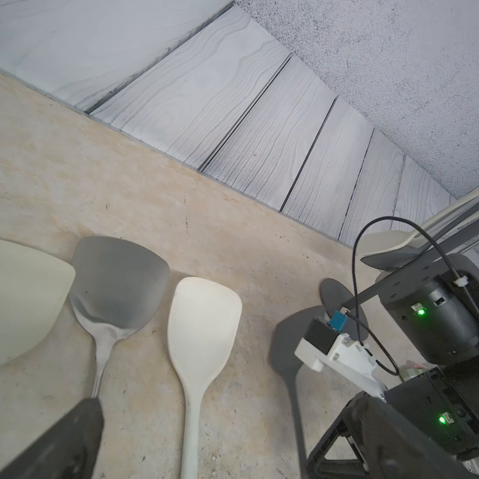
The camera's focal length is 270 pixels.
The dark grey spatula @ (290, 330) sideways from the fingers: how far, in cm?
10.8 cm to the right.
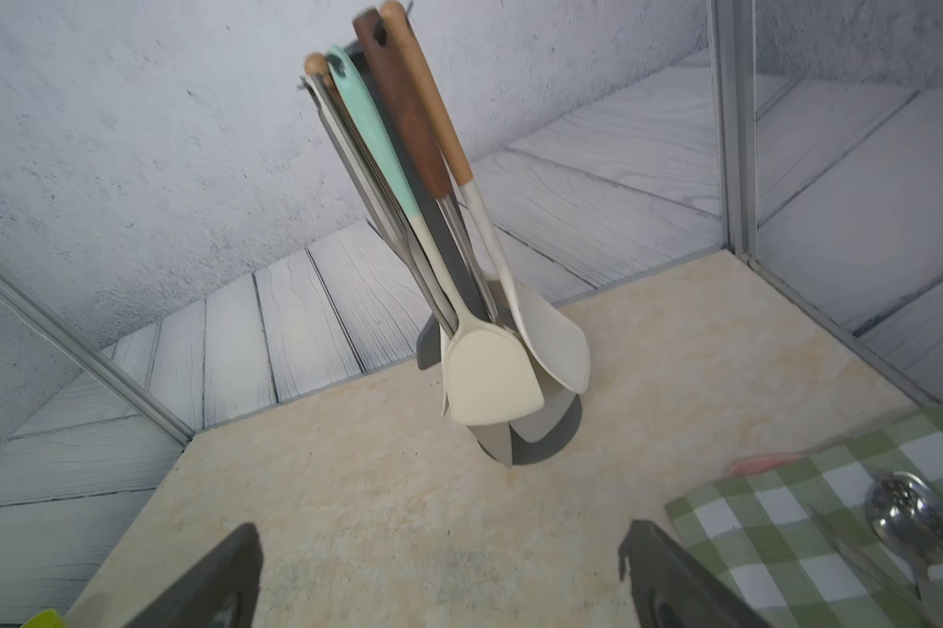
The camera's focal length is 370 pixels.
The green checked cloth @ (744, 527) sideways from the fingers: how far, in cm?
22.3 cm to the right.
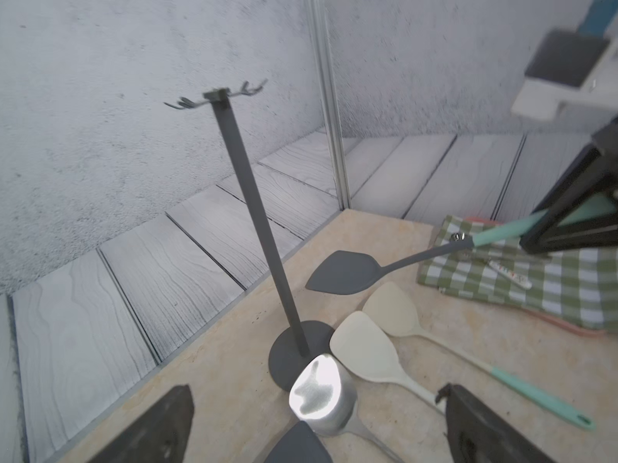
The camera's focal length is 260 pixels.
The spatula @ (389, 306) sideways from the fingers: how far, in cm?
15.2 cm to the right.
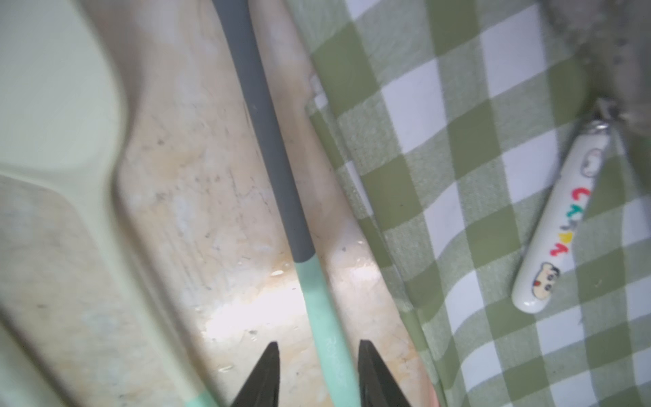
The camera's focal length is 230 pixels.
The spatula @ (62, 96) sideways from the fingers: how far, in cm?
11.2 cm to the left.
